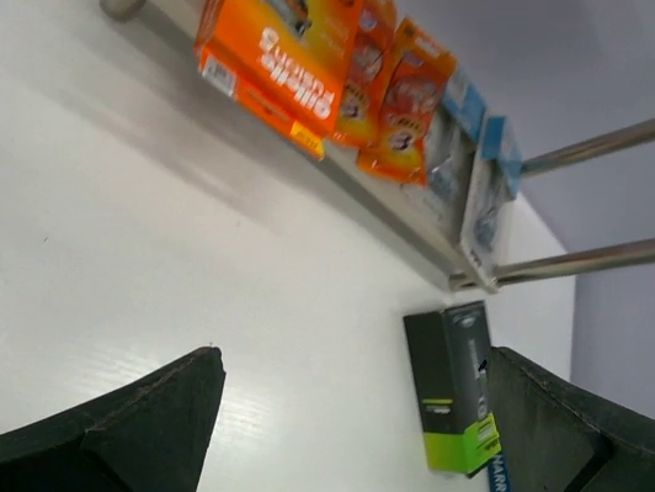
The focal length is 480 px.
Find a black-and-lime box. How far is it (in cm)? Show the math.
Pixel: (447, 339)
Opposite edges: (443, 310), (471, 475)
Size in the image = sqrt((471 - 443)^2 + (475 - 310)^2) = 167 px
Actual size: about 18.2 cm
Distance = focal length * actual size / size in the image = 480 * 18.2 / 167 = 52.3 cm
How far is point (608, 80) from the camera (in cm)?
60.6
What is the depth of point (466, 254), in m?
0.522
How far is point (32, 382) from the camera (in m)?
0.285
